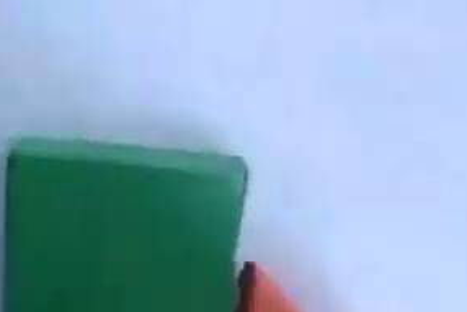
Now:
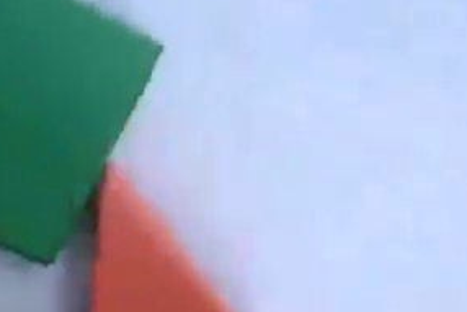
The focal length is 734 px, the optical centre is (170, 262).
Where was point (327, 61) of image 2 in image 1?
[397, 187]
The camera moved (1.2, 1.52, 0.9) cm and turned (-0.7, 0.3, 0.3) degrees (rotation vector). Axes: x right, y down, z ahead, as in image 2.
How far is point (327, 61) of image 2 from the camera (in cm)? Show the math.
Same point in image 1: (397, 187)
Lens distortion: small
Without the rotation = (397, 187) rotated by (0.7, -0.3, -0.3) degrees = (393, 177)
Disparity in y = 177 - 61 = 116 px
Pixels from centre = 177 - 262 = -85 px
Depth = (focal length · move down - pixels from centre · move ahead) / disparity = (734 · 1.52 - (-85) · 0.9) / 116 = (1115.68 - (-76.5)) / 116 = 1192.18 / 116 = 10.3 cm
